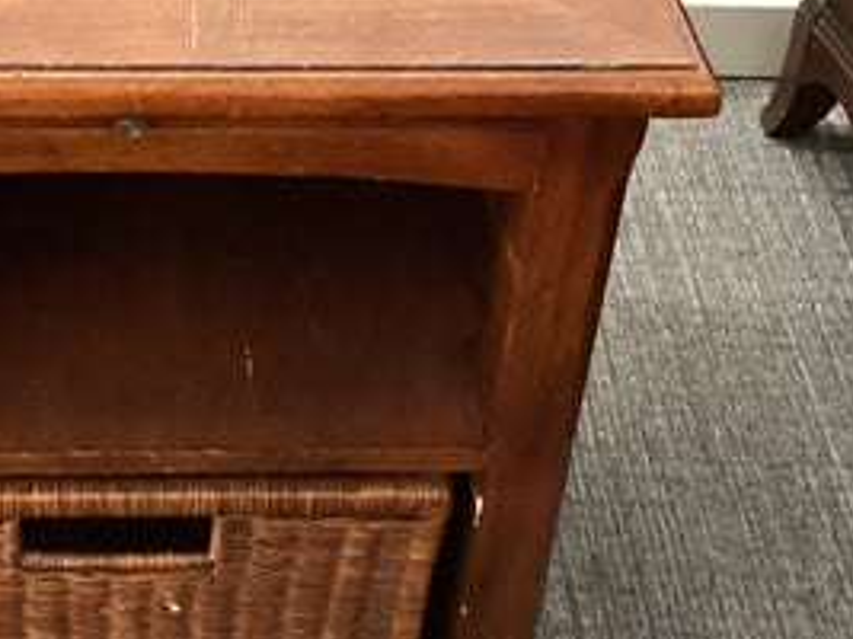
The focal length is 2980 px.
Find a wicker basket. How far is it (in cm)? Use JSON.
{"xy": [100, 599], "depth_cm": 163.5}
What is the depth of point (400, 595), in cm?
165.1
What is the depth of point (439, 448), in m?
1.594
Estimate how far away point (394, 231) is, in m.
1.716
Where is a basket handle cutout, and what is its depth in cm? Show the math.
Location: (113, 541)
Endpoints: (17, 541), (212, 541)
Span in pixels = 212 - 17 = 195 px
Physical span ~ 11.4 cm
Depth = focal length * physical span / span in pixels = 2980 * 11.4 / 195 = 174.2 cm
